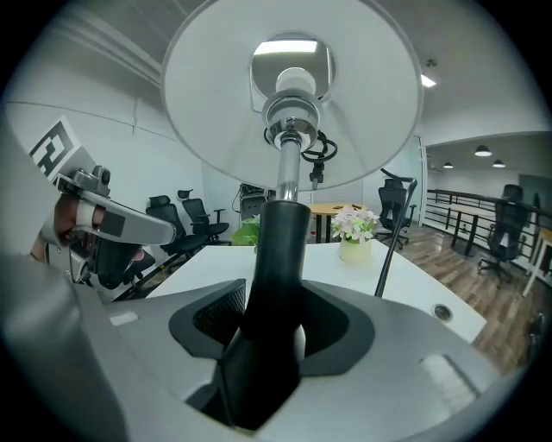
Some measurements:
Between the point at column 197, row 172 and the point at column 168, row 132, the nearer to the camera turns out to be the point at column 168, row 132.
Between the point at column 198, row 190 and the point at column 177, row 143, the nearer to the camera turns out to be the point at column 177, row 143.
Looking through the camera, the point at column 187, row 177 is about 208 centimeters away.
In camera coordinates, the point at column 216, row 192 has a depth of 240 centimeters.
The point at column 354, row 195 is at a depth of 223 centimeters.
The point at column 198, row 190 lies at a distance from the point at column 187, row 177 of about 36 centimeters.
